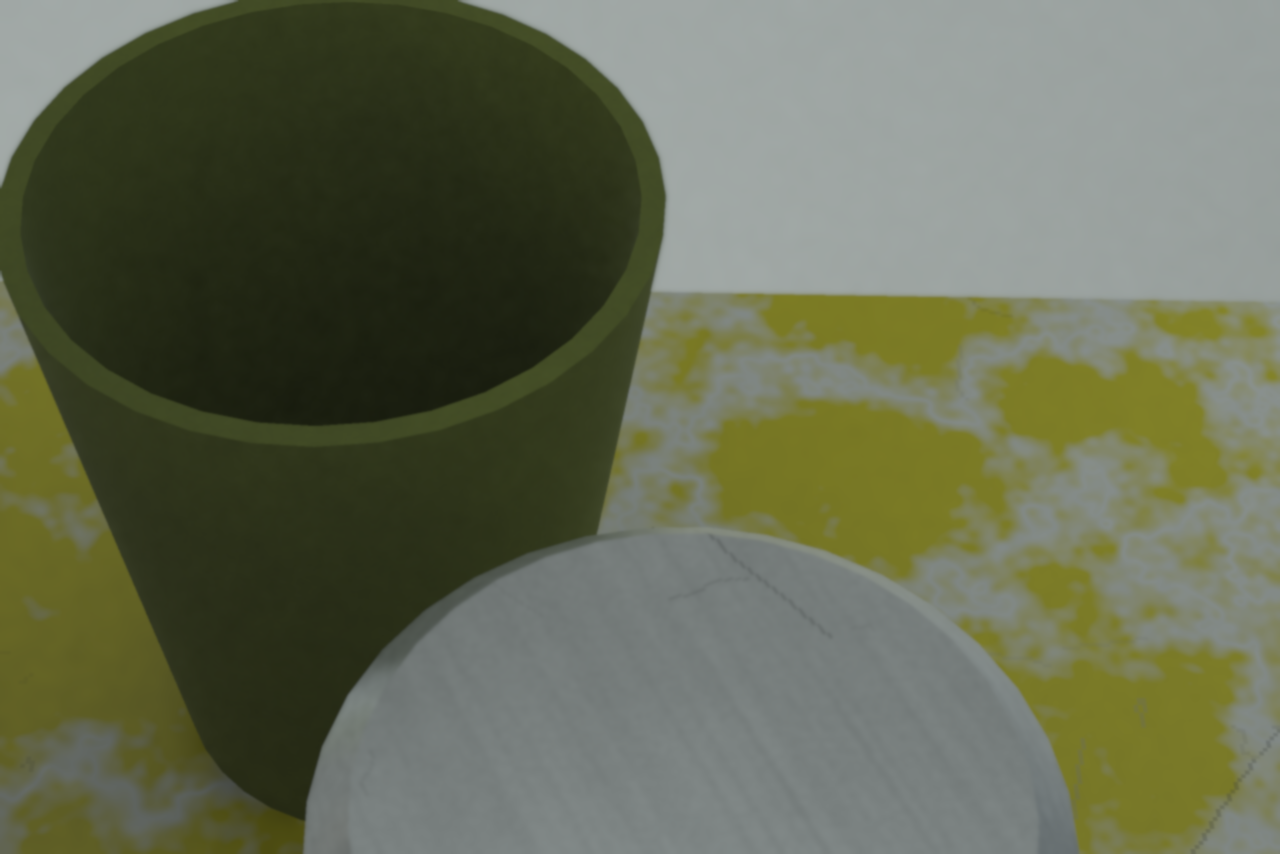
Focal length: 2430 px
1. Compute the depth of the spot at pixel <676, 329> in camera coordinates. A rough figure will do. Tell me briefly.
Roughly 41 centimetres from the viewpoint.
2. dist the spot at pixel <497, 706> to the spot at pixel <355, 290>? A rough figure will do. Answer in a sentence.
The distance is about 15 centimetres.
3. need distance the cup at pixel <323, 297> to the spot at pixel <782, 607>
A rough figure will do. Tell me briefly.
Just about 14 centimetres.
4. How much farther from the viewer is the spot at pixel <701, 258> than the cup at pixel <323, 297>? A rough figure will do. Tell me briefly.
Just about 95 centimetres.
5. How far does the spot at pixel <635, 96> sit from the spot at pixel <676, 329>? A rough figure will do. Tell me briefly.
approx 99 centimetres
